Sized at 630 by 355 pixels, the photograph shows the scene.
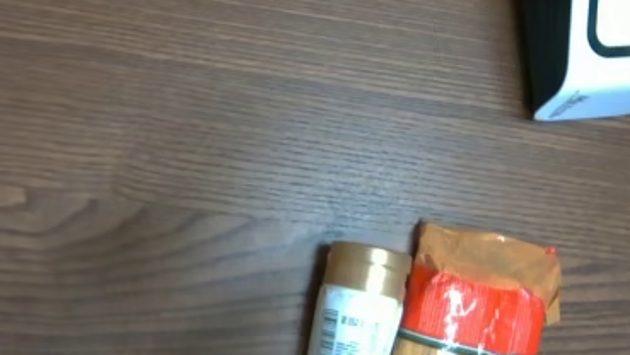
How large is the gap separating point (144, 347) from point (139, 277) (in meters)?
0.041

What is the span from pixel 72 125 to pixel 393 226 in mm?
204

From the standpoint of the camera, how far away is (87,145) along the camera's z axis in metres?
0.334

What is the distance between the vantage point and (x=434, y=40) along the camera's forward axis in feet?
1.224

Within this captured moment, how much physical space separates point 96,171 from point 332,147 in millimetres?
143

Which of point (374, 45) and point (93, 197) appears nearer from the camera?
point (93, 197)

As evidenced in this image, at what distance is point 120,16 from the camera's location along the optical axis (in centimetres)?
34.7

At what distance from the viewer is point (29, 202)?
0.325 meters

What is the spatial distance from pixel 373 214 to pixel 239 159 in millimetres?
90

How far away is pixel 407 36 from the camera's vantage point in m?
0.371

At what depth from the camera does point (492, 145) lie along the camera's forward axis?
1.207 ft

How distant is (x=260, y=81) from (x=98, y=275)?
0.501ft

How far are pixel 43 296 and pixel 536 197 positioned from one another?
31.4 centimetres

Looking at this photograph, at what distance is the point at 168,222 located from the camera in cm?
33.3

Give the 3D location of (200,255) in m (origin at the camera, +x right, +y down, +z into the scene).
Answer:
(-0.068, 0.047, 0.333)

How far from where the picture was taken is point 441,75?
37.0cm

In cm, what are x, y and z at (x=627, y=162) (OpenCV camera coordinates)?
(21.7, -1.0, 38.0)

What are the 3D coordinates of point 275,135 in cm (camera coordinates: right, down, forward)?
(-2.4, -2.6, 34.9)

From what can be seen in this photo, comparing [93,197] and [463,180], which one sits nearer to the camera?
[93,197]

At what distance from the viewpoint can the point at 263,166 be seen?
1.134ft

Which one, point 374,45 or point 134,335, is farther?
point 374,45
